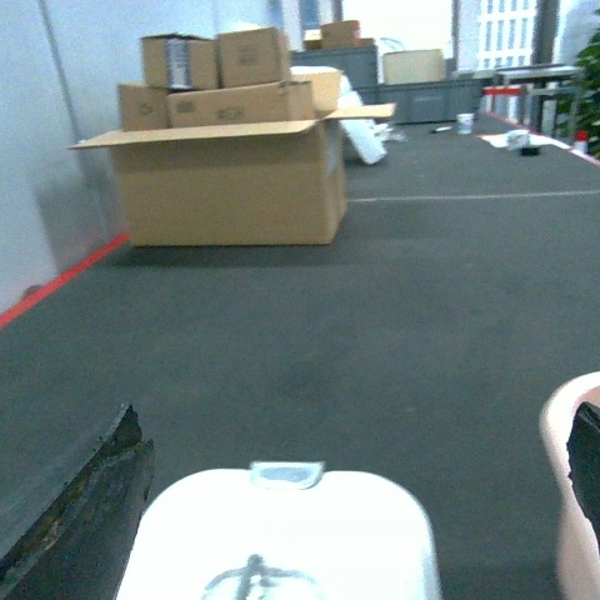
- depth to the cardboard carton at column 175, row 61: 99.1 cm
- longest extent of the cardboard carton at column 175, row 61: 14.8 cm
